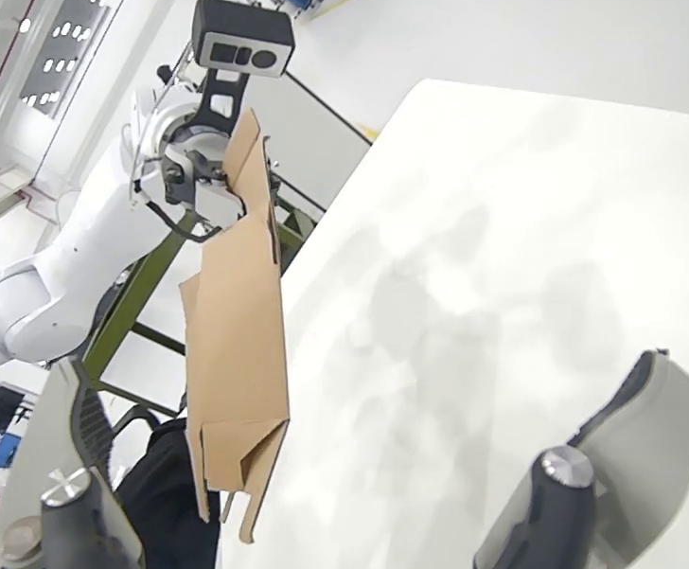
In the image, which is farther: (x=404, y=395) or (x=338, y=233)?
(x=338, y=233)

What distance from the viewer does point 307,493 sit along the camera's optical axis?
0.437m

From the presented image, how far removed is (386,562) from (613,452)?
0.297m

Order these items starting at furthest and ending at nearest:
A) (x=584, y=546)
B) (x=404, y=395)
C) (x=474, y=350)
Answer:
1. (x=404, y=395)
2. (x=474, y=350)
3. (x=584, y=546)

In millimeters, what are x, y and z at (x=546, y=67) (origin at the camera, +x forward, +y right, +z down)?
(1515, 665, -716)

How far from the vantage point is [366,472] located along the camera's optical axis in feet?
1.254

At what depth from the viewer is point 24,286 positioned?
0.533 meters

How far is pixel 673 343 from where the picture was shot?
235 mm

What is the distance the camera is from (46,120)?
5706mm

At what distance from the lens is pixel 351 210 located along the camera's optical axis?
0.673m

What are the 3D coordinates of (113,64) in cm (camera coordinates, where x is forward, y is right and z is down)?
(549.2, -274.6, -263.9)

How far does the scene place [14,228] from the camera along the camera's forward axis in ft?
18.023

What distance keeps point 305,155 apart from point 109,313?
33.35 inches

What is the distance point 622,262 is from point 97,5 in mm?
6910

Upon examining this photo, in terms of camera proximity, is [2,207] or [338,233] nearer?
[338,233]

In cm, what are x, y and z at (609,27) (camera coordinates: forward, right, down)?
(136.4, 79.3, -77.0)

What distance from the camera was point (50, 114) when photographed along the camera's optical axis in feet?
18.677

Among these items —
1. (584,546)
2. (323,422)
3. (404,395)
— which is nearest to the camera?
(584,546)

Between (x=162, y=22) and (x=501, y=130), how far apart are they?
6258mm

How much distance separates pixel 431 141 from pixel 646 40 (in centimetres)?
106.6

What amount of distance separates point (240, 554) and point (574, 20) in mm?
1791

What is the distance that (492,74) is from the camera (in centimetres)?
175.7

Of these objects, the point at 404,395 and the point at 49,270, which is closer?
the point at 404,395
